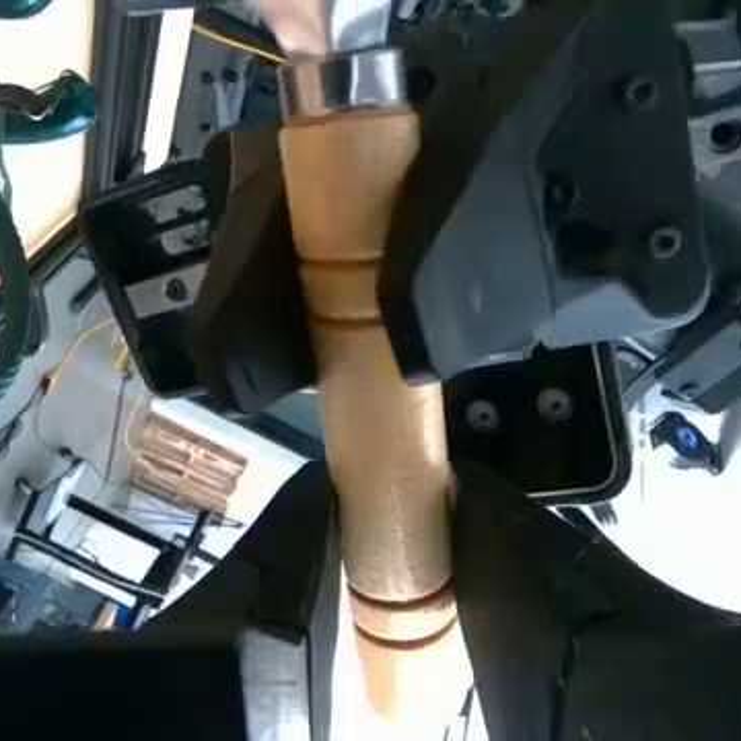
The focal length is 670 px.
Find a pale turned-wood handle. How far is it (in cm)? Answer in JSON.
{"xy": [350, 151], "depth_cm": 7.4}
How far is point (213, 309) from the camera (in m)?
0.084
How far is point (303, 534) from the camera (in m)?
0.077
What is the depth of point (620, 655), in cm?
5.2
